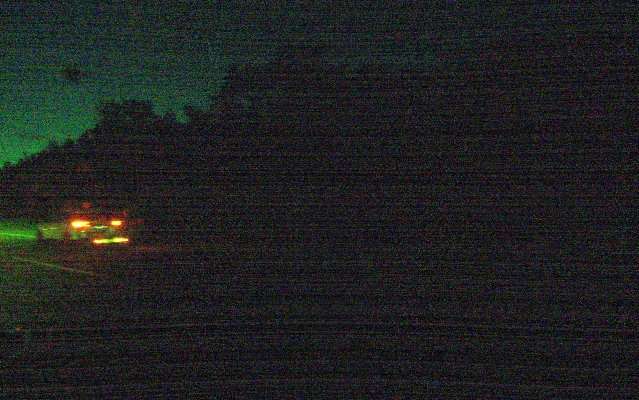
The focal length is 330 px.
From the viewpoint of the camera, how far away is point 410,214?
14.9 m

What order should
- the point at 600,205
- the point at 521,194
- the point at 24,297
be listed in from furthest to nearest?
the point at 521,194 > the point at 600,205 > the point at 24,297

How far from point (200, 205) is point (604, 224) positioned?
896 inches

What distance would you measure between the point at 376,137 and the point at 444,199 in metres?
17.2

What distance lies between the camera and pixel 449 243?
11603 mm

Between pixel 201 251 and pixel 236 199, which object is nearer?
pixel 201 251

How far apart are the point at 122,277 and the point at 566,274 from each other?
10541 mm

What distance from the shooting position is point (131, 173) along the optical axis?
43.8 metres

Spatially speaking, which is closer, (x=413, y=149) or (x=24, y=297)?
(x=24, y=297)

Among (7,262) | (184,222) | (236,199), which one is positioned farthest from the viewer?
(236,199)

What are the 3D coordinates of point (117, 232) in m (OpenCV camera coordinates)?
(-7.24, 0.91, 11.70)

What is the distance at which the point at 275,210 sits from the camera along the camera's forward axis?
1915cm

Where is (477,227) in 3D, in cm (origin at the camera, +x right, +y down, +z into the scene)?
(606, 78, 1253)

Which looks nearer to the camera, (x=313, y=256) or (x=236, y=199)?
(x=313, y=256)

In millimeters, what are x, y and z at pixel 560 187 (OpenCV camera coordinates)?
(9704, -709, 13176)

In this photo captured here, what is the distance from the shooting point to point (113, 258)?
34.2ft

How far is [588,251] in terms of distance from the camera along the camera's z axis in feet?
31.2

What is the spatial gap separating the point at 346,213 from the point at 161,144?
188 feet

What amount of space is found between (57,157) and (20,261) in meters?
83.5

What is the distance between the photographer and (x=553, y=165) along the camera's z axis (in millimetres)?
16744

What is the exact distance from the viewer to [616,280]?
23.8 feet

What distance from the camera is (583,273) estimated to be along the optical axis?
8.12 meters

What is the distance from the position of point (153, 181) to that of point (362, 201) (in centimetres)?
2512
